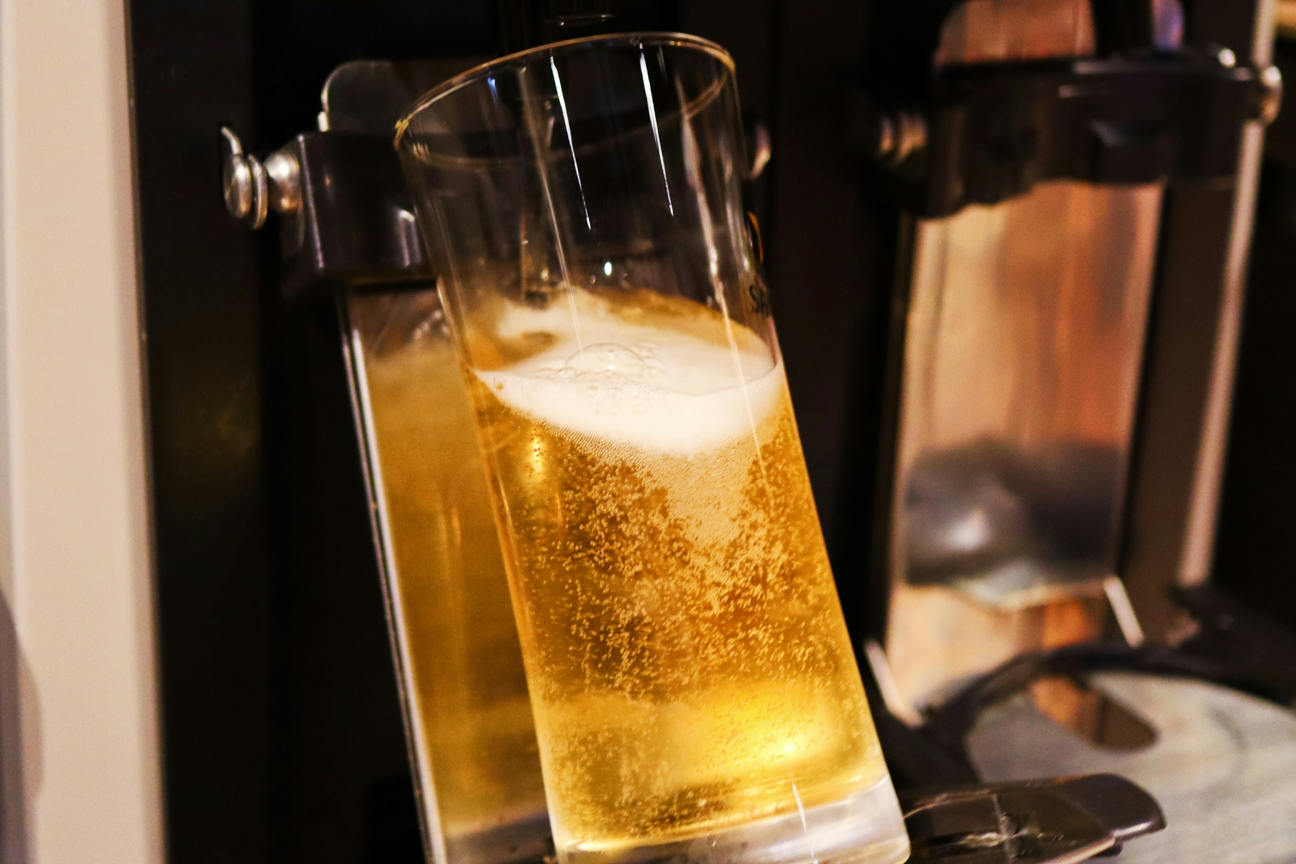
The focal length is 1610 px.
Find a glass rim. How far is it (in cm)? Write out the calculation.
Location: (551, 49)
Opposite edges: (401, 117), (709, 39)
Span in pixels = √((709 - 401)² + (117 - 39)²) = 318 px
Real span ≈ 6.7 cm
Distance = focal length · real span / span in pixels = 1610 · 6.7 / 318 = 33.9 cm
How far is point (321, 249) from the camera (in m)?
0.361
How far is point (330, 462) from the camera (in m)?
0.417
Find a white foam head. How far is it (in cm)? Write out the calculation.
Location: (638, 377)
Opposite edges: (480, 372), (778, 395)
Span in pixels = √((778 - 480)² + (395 - 372)²) = 299 px
Real span ≈ 6.3 cm
Distance = focal length · real span / span in pixels = 1610 · 6.3 / 299 = 33.9 cm
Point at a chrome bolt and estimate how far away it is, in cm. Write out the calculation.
Location: (259, 182)
Opposite edges: (220, 139), (296, 211)
Span in pixels = √((296 - 220)² + (211 - 139)²) = 105 px
Real span ≈ 2.4 cm
Distance = focal length · real span / span in pixels = 1610 · 2.4 / 105 = 36.8 cm
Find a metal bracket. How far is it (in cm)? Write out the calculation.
Location: (1064, 127)
Opposite edges: (854, 146), (1278, 104)
Span in pixels = √((1278 - 854)² + (146 - 104)²) = 426 px
Real span ≈ 12.1 cm
Distance = focal length · real span / span in pixels = 1610 · 12.1 / 426 = 45.7 cm
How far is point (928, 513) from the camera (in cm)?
51.5
